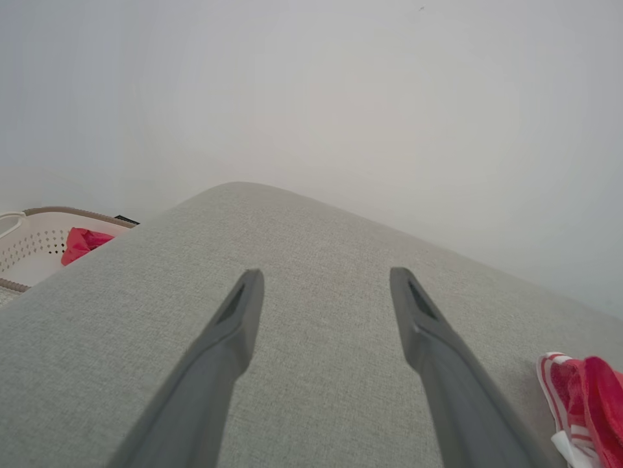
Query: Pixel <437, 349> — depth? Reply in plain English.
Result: Maybe 0.070 m.
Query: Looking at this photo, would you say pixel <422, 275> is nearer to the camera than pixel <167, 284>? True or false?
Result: false
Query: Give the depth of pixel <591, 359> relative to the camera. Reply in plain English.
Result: 0.224 m, roughly.
